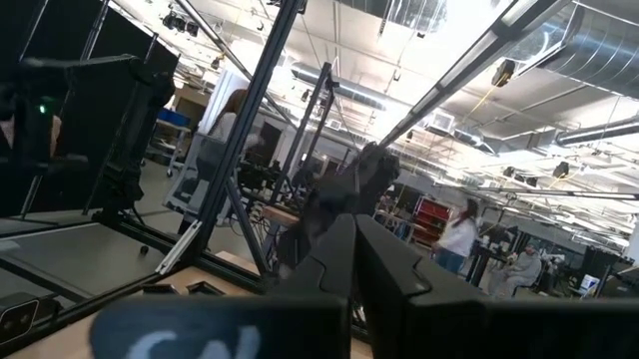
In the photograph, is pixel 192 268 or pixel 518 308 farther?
pixel 192 268

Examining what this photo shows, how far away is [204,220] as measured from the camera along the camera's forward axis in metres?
0.76

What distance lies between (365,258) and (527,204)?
5.07 meters

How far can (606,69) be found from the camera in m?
2.01

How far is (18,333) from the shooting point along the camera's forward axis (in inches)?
14.55

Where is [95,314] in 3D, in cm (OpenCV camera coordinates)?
(-32.6, 20.0, 46.8)

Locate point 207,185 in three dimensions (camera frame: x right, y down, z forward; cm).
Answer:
(-27.0, 2.0, 78.0)

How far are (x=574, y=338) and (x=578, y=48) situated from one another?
8.448 feet

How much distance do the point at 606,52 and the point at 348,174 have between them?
7.403ft

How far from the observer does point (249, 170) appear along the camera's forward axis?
80.83 inches

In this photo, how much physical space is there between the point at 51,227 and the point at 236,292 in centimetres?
228.9

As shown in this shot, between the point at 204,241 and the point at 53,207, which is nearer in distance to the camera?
the point at 204,241

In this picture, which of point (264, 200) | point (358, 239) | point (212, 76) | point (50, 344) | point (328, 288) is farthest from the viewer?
point (212, 76)

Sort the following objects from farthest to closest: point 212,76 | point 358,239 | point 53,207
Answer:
1. point 212,76
2. point 53,207
3. point 358,239

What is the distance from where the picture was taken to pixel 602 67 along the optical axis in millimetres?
2004

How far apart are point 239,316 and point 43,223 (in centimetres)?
298.1

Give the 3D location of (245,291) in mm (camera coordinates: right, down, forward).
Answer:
(-166, 256, 724)

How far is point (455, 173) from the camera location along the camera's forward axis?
447.4 cm

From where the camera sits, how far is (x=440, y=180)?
4476mm

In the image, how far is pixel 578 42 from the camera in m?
1.90

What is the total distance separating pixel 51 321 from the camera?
1.385 ft

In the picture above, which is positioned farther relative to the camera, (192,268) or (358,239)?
(192,268)

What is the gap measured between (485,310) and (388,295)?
3.5cm
